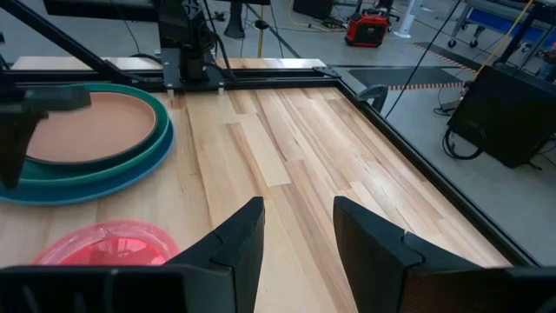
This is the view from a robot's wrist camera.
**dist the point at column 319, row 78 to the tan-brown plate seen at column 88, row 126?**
Roughly 20.8 in

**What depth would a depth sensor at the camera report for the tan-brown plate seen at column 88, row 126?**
Roughly 17.2 in

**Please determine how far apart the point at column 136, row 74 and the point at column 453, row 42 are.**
Roughly 186.1 in

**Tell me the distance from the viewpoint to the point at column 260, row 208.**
Roughly 3.7 in

